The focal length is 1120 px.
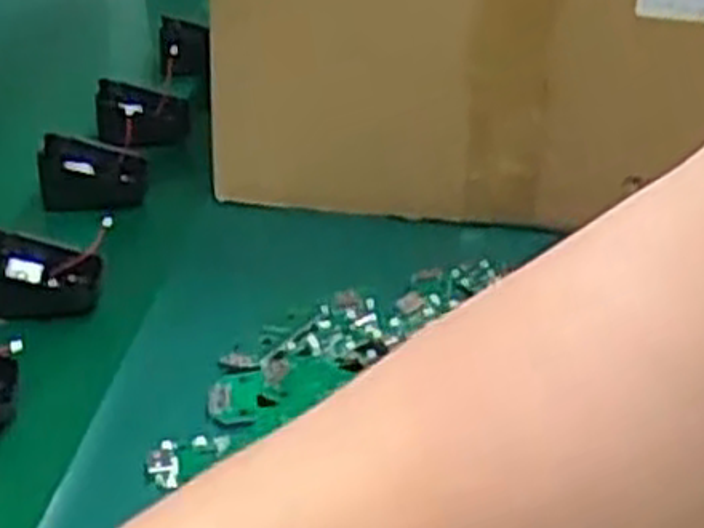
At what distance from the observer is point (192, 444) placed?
0.53 metres

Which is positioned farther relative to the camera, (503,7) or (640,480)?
(503,7)

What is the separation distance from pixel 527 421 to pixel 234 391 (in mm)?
334

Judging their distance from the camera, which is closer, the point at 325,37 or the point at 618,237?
the point at 618,237

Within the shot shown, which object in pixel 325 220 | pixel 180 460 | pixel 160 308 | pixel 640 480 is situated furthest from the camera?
pixel 325 220

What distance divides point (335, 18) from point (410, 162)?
123 millimetres

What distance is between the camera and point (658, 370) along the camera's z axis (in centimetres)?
22.7

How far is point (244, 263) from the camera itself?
68.6cm

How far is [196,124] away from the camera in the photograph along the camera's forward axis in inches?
32.45

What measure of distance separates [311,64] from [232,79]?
0.161 ft

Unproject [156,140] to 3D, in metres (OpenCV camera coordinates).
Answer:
(-0.141, -0.089, 0.805)

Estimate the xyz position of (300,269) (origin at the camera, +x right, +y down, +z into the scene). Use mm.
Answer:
(-32, 3, 689)

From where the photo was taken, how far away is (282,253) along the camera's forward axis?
695mm

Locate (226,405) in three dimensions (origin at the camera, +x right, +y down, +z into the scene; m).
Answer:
(-0.061, 0.068, 0.548)

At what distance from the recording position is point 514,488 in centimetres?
23.3

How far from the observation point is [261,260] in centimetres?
68.9

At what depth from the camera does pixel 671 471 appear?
22.9 cm

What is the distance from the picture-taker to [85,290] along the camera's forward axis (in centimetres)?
62.6

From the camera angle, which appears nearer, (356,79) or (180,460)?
(180,460)

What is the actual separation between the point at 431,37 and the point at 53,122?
208.8 centimetres

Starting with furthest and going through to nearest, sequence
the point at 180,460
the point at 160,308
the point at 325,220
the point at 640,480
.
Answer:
1. the point at 325,220
2. the point at 160,308
3. the point at 180,460
4. the point at 640,480

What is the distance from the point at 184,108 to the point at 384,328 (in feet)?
1.05

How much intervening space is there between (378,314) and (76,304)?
169mm
